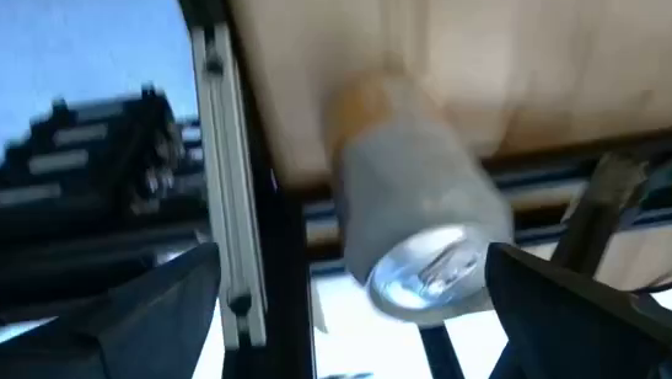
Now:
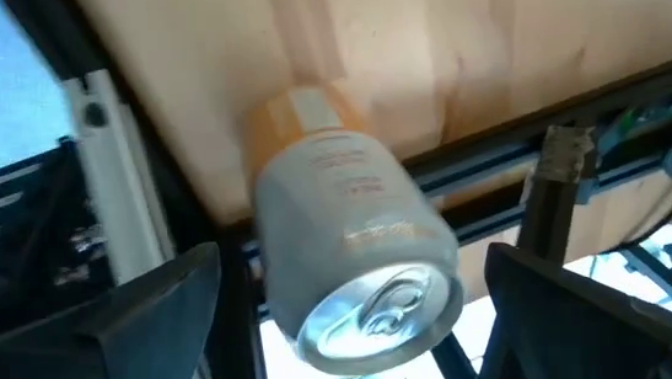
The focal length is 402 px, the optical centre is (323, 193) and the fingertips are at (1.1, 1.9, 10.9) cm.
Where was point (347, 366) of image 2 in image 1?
[402, 313]
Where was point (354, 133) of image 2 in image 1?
[434, 123]
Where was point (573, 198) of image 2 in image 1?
[612, 227]
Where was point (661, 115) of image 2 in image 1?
out of view
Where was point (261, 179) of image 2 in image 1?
[347, 146]
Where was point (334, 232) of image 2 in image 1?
[413, 196]
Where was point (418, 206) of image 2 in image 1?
[483, 189]
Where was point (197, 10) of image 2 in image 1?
out of view
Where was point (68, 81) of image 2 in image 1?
[194, 28]
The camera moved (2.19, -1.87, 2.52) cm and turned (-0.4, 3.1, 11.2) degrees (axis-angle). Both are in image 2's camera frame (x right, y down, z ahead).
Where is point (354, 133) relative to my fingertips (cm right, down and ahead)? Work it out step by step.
Match in image 1: (434, 123)
Lens distortion: small
Without the rotation = (434, 123) rotated by (0.4, -3.1, -11.2) degrees = (395, 103)
Disparity in x = 395 - 354 = 41 px
Pixels from centre = 395 - 323 = 72 px
Depth = (focal length × move right - pixels from centre × move ahead) / disparity = (402 × 2.19 - 72 × 2.52) / 41 = (880.38 - 181.44) / 41 = 698.94 / 41 = 17.0 cm
Right of the camera = (x - centre x) × depth / focal length = (354 - 323) × 17.0 / 402 = 1.3 cm
Down from the camera = (y - centre y) × depth / focal length = (133 - 193) × 17.0 / 402 = -2.5 cm
Offset = (right, down, depth) - fingertips = (1.3, -2.5, 17.0) - (1.1, 1.9, 10.9) = (0.2, -4.4, 6.1) cm
Between the fingers? no
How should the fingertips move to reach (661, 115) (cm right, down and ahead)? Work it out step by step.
Match in image 1: out of view, so can't triangulate
Depth ≈ 24.8 cm
Right of the camera ≈ 21.2 cm
Down from the camera ≈ -4.9 cm
Offset = (right, down, depth) - fingertips = (21.2, -4.9, 24.8) - (1.1, 1.9, 10.9) = (20.1, -6.8, 13.9) cm
Between the fingers? no
